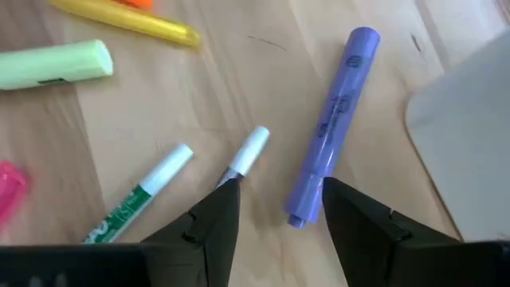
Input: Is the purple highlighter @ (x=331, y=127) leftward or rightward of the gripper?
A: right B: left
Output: A
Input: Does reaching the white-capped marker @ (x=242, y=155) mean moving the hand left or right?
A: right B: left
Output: B
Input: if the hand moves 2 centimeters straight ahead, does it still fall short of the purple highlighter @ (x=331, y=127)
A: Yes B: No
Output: A
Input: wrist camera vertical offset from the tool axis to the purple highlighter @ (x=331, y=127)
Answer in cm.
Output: 1.4 centimeters up
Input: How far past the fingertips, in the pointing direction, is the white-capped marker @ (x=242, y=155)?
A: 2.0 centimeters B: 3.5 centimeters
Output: B
